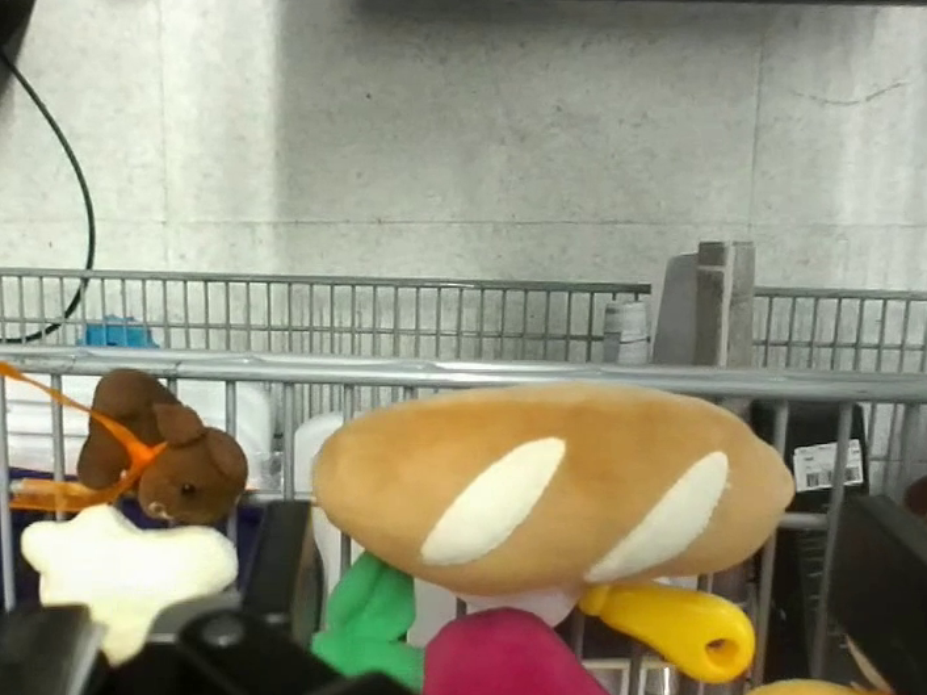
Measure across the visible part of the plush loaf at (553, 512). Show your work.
Real size ≈ 5.9 cm
Endpoints: (545, 383), (559, 589)
Size in the image = √((559 - 545)² + (589 - 383)²) = 206 px
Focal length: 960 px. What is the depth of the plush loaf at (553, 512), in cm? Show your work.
Distance = focal length × real size / size in the image = 960 × 5.9 / 206 = 27.5 cm
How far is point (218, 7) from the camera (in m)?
0.98
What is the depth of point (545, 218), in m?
1.01
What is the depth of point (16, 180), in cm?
102.2
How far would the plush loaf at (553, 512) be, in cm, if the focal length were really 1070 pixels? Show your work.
Distance = focal length × real size / size in the image = 1070 × 5.9 / 206 = 30.6 cm
